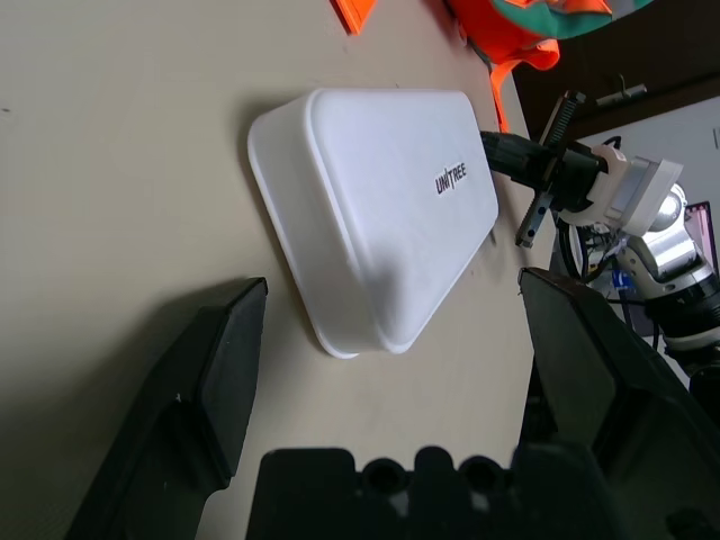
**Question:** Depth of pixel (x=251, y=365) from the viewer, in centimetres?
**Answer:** 11.0 cm

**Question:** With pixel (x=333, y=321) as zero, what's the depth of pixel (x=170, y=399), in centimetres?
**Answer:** -7.0 cm

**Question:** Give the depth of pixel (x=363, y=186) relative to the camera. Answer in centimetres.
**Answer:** 14.0 cm

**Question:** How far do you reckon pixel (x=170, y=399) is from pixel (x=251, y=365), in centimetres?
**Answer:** 3.6 cm

